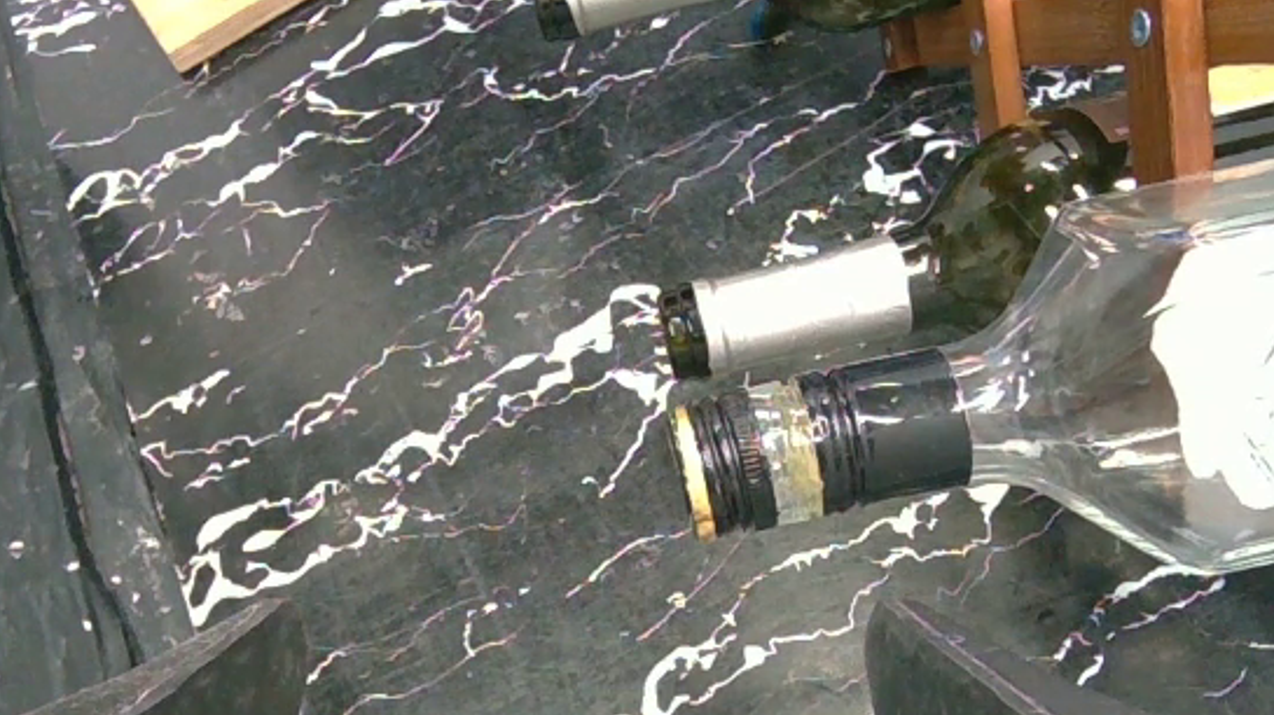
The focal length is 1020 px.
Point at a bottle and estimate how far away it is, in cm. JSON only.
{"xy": [1219, 384], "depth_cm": 17.2}
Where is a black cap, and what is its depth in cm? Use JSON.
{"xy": [550, 5], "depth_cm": 35.7}
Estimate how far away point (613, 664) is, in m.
0.344
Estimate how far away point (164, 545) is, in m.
0.397
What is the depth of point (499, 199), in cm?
43.3
